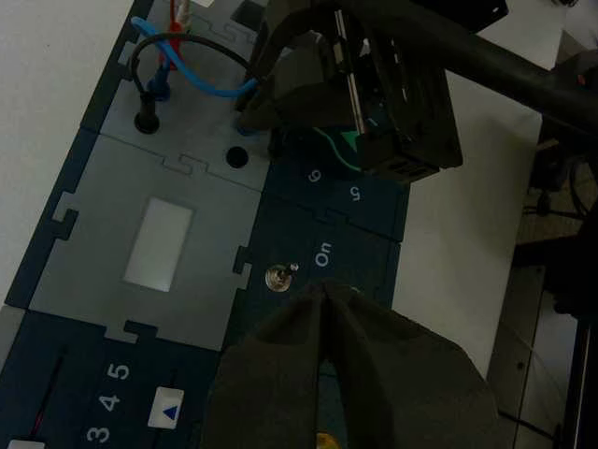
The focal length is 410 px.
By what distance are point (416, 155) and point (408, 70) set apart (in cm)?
3.5

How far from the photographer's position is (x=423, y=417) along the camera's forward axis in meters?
0.069

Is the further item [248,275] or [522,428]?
[522,428]

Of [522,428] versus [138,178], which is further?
[522,428]

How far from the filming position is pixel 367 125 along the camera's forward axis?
0.533 ft

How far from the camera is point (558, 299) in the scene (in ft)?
1.628

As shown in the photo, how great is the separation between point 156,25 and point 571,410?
1.746 ft

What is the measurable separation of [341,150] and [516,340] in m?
0.457

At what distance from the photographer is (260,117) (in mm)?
222

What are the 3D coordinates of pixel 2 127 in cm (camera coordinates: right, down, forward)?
(-15.4, -5.0, 20.8)

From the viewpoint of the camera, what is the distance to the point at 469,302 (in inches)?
16.51

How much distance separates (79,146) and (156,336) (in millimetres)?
111

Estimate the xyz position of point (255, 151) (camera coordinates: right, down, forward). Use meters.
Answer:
(-0.028, -0.047, 0.258)

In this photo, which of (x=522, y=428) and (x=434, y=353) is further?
(x=522, y=428)

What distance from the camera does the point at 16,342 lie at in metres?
0.189

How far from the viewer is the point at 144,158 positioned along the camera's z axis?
230mm

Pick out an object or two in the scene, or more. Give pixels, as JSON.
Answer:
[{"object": "blue wire", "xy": [208, 90]}]

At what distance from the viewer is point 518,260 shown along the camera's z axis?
0.624 metres
